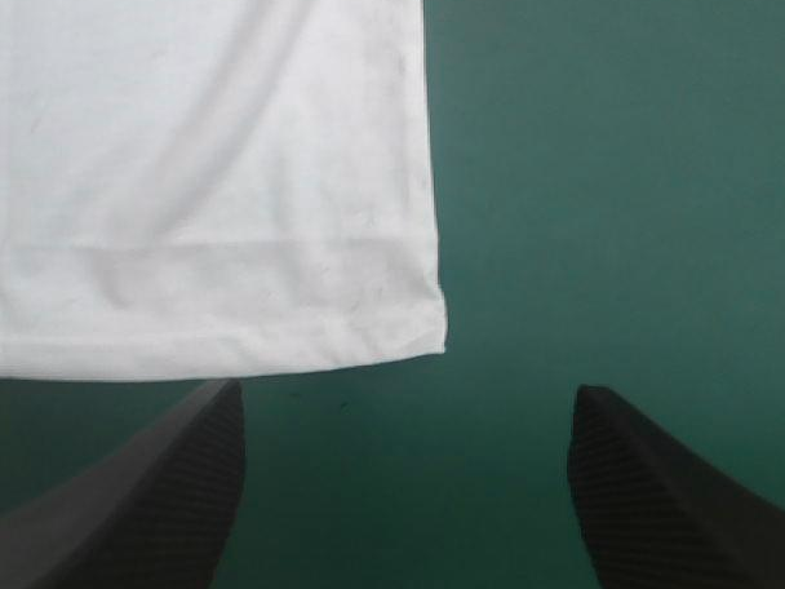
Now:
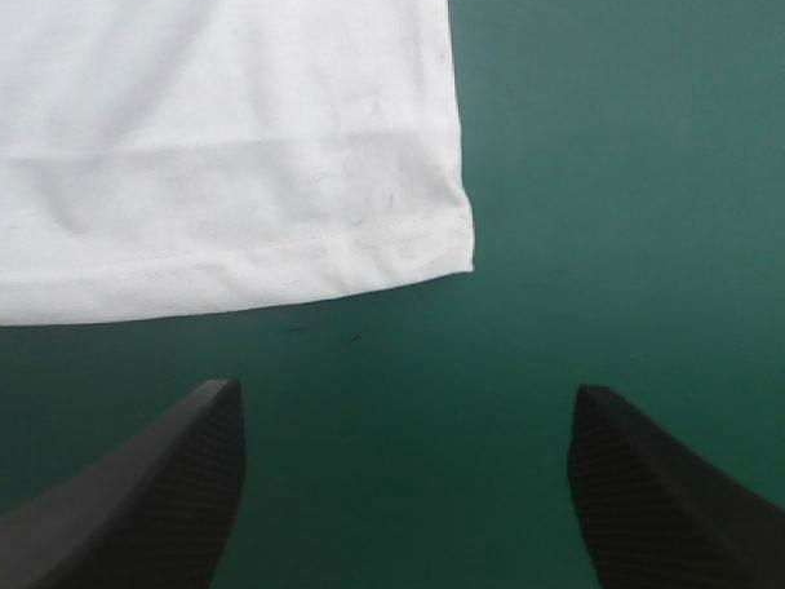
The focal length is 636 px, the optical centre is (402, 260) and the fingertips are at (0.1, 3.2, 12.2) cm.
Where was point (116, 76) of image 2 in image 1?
[167, 187]
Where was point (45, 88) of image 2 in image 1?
[109, 193]
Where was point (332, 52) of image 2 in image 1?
[337, 177]
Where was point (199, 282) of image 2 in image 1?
[218, 350]
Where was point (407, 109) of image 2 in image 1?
[395, 222]
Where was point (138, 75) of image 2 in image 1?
[184, 187]
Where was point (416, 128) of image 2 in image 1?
[402, 237]
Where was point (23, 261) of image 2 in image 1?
[76, 328]
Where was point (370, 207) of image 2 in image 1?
[362, 297]
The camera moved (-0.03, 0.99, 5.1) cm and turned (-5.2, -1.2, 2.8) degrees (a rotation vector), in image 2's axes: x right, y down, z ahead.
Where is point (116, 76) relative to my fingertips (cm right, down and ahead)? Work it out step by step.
Same point in image 1: (167, 187)
Lens distortion: small
Without the rotation = (167, 187) rotated by (5.2, 1.2, -2.8) degrees = (174, 140)
Disparity in y = 140 - 76 = 64 px
Pixels from centre = 140 - 260 = -120 px
Depth = (focal length × move down - pixels from centre × move ahead) / disparity = (636 × 0.99 - (-120) × 5.1) / 64 = (629.64 - (-612)) / 64 = 1241.64 / 64 = 19.4 cm
Right of the camera ≈ -8.6 cm
Down from the camera ≈ -5.5 cm
Offset = (right, down, depth) - fingertips = (-8.6, -5.5, 19.4) - (0.1, 3.2, 12.2) = (-8.7, -8.7, 7.2) cm
Would closing now pinch that exact spot? no
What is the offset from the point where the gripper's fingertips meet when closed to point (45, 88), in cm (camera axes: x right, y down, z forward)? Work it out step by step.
Same point in image 1: (109, 193)
Lens distortion: small
Without the rotation = (109, 193) rotated by (5.2, 1.2, -2.8) degrees = (117, 149)
Disparity in x = 117 - 45 = 72 px
Pixels from centre = 117 - 402 = -285 px
Depth = (focal length × move right - pixels from centre × move ahead) / disparity = (636 × (-0.03) - (-285) × 5.1) / 72 = (-19.08 - (-1453.5)) / 72 = 1434.42 / 72 = 19.9 cm
Right of the camera ≈ -11.0 cm
Down from the camera ≈ -5.3 cm
Offset = (right, down, depth) - fingertips = (-11.0, -5.3, 19.9) - (0.1, 3.2, 12.2) = (-11.1, -8.5, 7.7) cm
Would closing now pinch that exact spot? no
